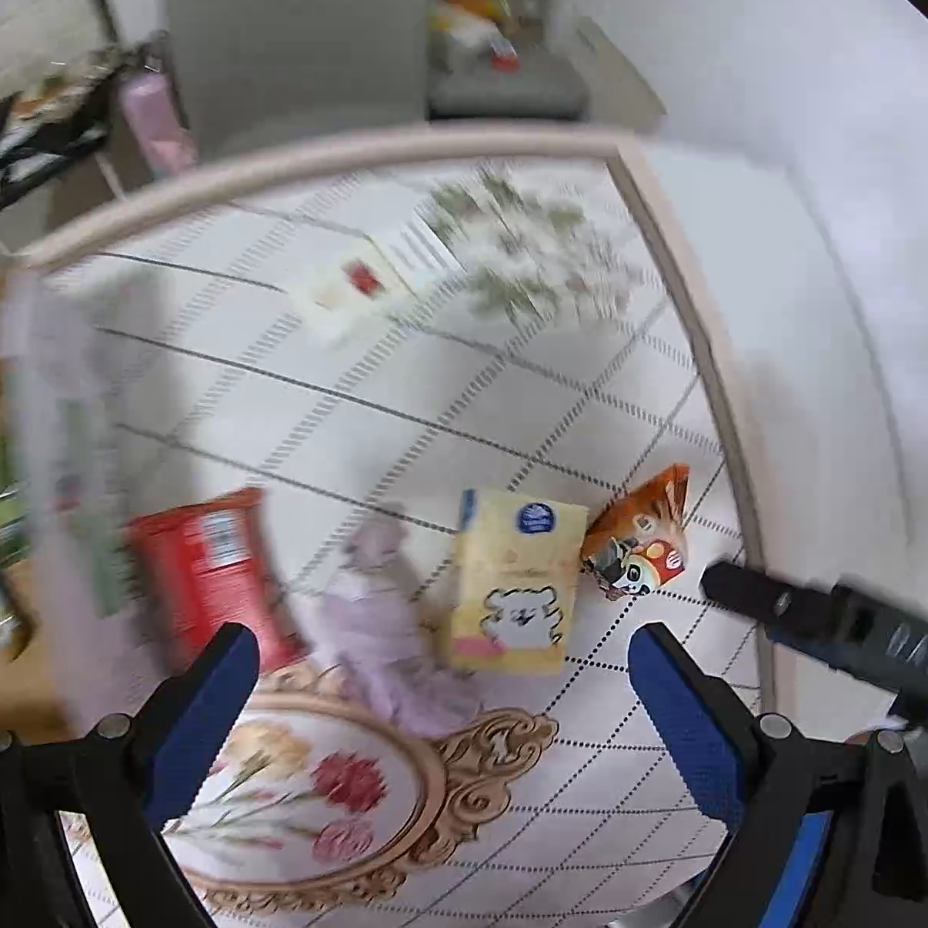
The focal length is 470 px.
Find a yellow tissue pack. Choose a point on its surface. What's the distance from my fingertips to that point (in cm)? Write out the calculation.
Where the fingertips would meet: pixel (438, 613), depth ≈ 13.1 cm
Yellow tissue pack: pixel (515, 545), depth ≈ 24.5 cm
Ahead = object depth − fingertip depth = 24.5 − 13.1 = 11.4 cm
Right of the fingertips ≈ 4.1 cm
Down from the fingertips ≈ -0.6 cm
Distance = √(ahead² + right² + down²) = √(11.4² + 4.1² + (-0.6)²) = 12.1 cm
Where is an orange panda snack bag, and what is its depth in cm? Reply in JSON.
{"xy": [635, 542], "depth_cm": 25.4}
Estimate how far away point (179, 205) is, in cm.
26.3
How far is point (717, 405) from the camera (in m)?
0.32
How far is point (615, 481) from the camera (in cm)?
30.1
